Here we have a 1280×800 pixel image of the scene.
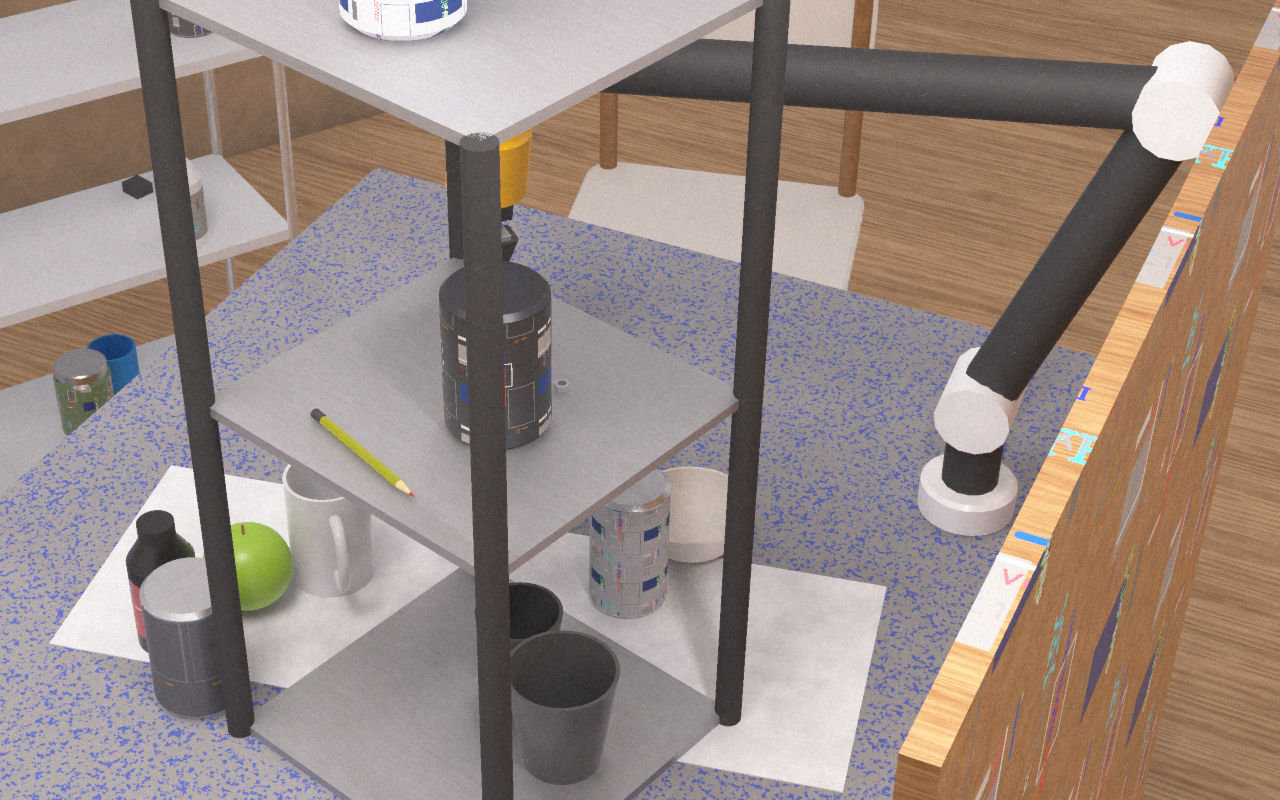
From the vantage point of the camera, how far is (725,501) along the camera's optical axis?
1.846 meters

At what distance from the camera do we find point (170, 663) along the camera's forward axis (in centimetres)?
161.0

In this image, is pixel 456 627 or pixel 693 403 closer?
pixel 693 403

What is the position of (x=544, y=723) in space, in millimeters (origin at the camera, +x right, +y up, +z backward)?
(-70, -238, -1536)

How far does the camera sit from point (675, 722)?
1643 millimetres

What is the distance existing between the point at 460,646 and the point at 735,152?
2.692 meters

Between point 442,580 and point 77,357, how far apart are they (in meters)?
1.334

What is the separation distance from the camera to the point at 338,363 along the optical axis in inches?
58.73

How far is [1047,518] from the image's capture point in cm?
107.6

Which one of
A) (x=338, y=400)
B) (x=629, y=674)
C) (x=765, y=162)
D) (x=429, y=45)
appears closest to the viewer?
(x=429, y=45)

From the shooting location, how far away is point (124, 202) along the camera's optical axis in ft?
9.649

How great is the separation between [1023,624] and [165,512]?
0.833 m

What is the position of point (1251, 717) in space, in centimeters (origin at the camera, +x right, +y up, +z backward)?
(87.7, -45.5, -299.1)

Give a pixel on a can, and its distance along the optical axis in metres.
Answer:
[182,638], 1.592 metres

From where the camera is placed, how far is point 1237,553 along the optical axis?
10.776ft

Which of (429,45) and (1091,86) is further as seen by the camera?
(1091,86)

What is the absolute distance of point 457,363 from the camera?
137.7 centimetres

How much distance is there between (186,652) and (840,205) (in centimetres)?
182.0
